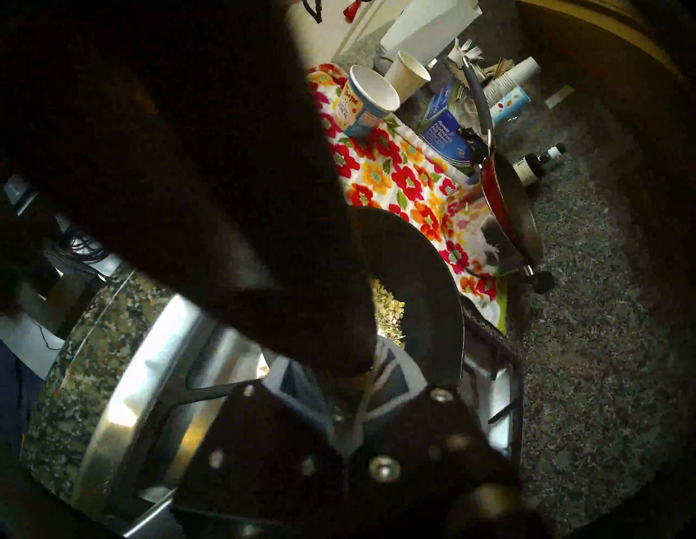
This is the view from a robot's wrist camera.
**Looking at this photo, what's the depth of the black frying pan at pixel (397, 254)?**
approx. 0.240 meters

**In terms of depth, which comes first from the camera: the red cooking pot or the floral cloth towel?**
the red cooking pot

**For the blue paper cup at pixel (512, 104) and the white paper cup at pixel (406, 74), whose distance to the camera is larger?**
the blue paper cup

